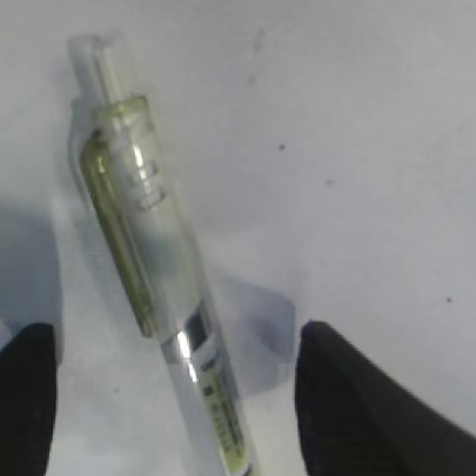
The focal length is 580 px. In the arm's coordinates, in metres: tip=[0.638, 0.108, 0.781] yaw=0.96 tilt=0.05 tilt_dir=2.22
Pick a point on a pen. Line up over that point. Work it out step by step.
Pen: at (159, 290)
Spot straight below the gripper: (176, 364)
Error right in the image ~ -0.003 m
Error up in the image ~ 0.019 m
Image right, in the arm's axes = (cos(yaw), sin(yaw)) = (cos(0.96), sin(0.96)) = (0.574, 0.819)
Image up, in the arm's axes = (-sin(yaw), cos(yaw)) = (-0.819, 0.574)
Move = error right * image right + error up * image up = -0.003 * (0.574, 0.819) + 0.019 * (-0.819, 0.574) = (-0.017, 0.008) m
Goal = tip + move = (0.638, 0.108) + (-0.017, 0.008) = (0.621, 0.116) m
Length of the move = sqrt((-0.017)**2 + 0.008**2) = 0.019 m
Lined up to begin with (within 0.02 m)? 0.019 < 0.02, so yes
